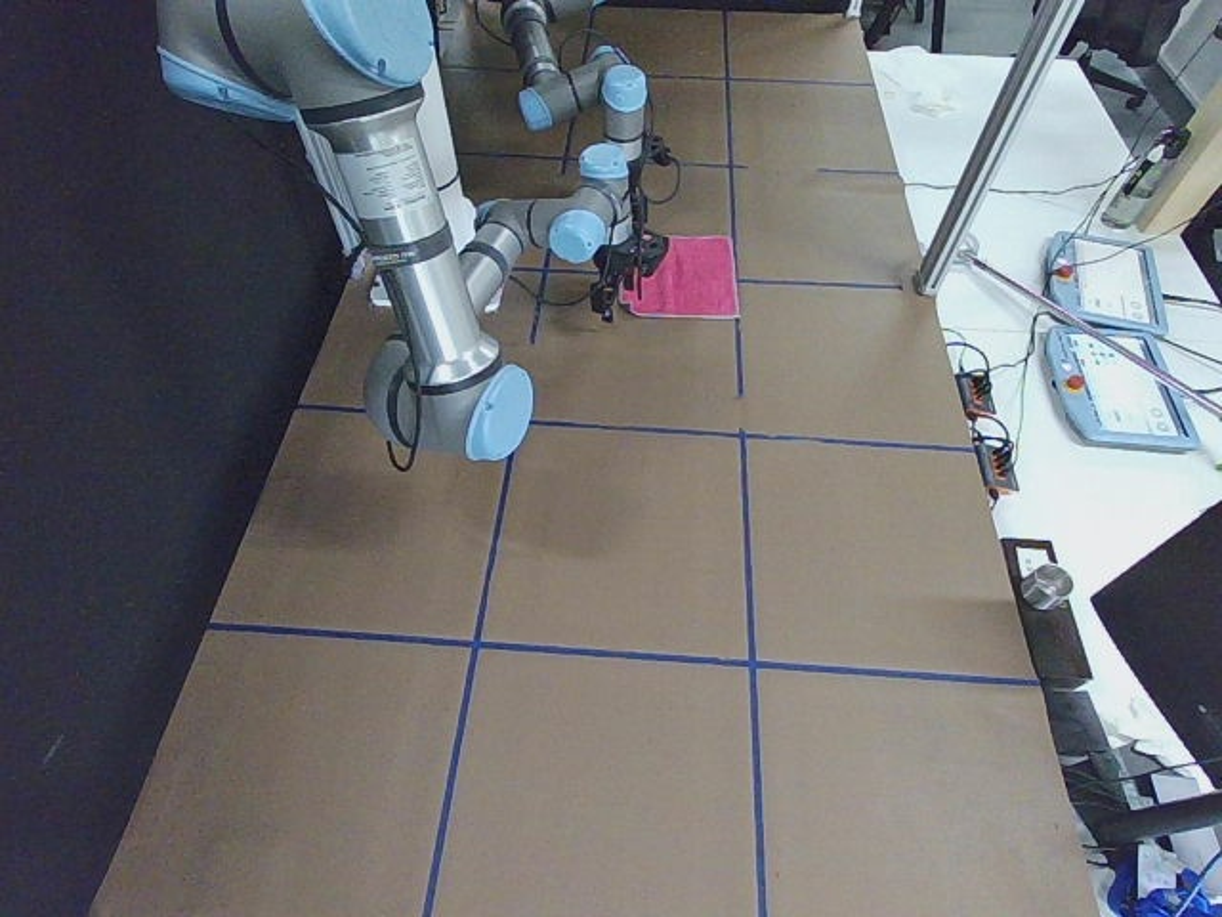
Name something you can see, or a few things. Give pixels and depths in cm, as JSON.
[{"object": "long reacher grabber stick", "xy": [1156, 373], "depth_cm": 141.5}, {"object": "aluminium frame post", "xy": [1043, 35], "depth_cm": 102.6}, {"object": "black monitor corner", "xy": [1163, 612], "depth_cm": 88.7}, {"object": "black tray under cup", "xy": [1058, 650], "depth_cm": 105.8}, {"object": "grey power strip", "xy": [1127, 203], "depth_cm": 169.6}, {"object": "silver metal cup", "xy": [1047, 585], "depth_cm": 109.5}]
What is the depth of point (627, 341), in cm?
136.1
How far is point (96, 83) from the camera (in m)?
0.821
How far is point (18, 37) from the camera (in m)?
0.704
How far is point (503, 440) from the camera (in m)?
0.831
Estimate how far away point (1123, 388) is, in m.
1.421
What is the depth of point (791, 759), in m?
0.935
